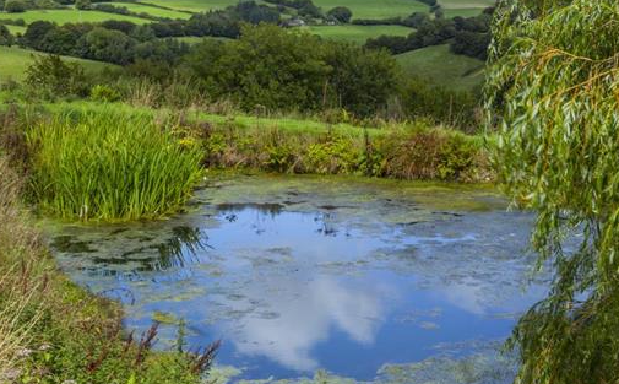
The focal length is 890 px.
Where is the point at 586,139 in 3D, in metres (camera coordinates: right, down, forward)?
(1.48, -0.28, 4.76)

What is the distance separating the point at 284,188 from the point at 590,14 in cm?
1142

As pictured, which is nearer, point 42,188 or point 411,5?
point 42,188

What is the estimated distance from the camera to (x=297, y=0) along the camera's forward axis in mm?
70682

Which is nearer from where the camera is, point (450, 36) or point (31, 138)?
point (31, 138)

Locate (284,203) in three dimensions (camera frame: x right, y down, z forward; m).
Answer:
(-0.43, 0.19, 15.43)

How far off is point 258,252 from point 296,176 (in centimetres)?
570

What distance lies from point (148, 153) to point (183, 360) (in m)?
6.69

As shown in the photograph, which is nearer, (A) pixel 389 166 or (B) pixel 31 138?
(B) pixel 31 138

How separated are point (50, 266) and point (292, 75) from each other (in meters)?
31.8

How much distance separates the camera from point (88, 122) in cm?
1496

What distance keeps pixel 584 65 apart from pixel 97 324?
459cm

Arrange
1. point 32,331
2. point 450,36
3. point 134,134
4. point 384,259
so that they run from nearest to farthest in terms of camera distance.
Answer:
1. point 32,331
2. point 384,259
3. point 134,134
4. point 450,36

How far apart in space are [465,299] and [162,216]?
5.43 metres

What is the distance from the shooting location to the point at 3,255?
8.71 m

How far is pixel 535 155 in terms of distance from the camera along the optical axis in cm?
506

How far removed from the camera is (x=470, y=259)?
465 inches

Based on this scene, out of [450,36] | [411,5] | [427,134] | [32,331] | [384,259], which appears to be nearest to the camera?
[32,331]

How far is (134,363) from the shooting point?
6.60m

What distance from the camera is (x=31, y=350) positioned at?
239 inches

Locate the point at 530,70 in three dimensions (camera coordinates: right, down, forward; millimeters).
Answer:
(1329, -732, 5363)

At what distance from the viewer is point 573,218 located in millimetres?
5790

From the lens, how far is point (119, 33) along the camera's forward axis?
4791 cm
